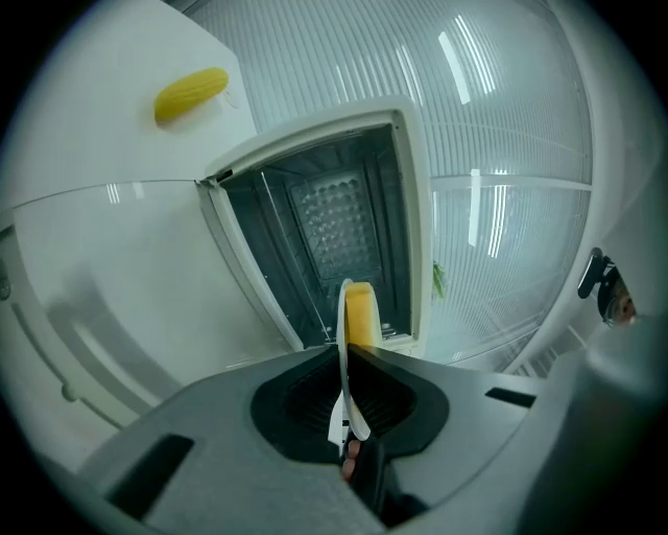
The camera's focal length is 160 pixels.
Measure how far the bread at pixel (x=361, y=312) and point (x=373, y=412) are from each other.
(A) 5.0 in
(B) 9.5 in
(C) 2.7 in
(D) 1.4 in
C
How far back is the bread at pixel (x=361, y=312) relative to point (x=280, y=378), as seen by the camera?
(A) 3.5 in
(B) 2.2 in
B
I want to know how far point (x=215, y=367) is from the camera.
(A) 3.0 in
(B) 10.1 in
(C) 1.6 in
(D) 5.5 in
D
Ranking point (x=207, y=242) and point (x=303, y=378) by distance from the camera, which comes out farther?
(A) point (x=303, y=378)
(B) point (x=207, y=242)
B
Going by depth from the camera, is point (x=373, y=412) the nearer one relative to point (x=415, y=131)?
(A) Yes
(B) No
A
Please tell me the depth of point (x=197, y=264) as seen from the camera.
(A) 12.6 in
(B) 5.9 in
(C) 56.9 in
(D) 26.8 in
B
What's the straight distance from point (x=303, y=378) over to point (x=215, y=367)?
(A) 3.4 in
(B) 6.5 in
B
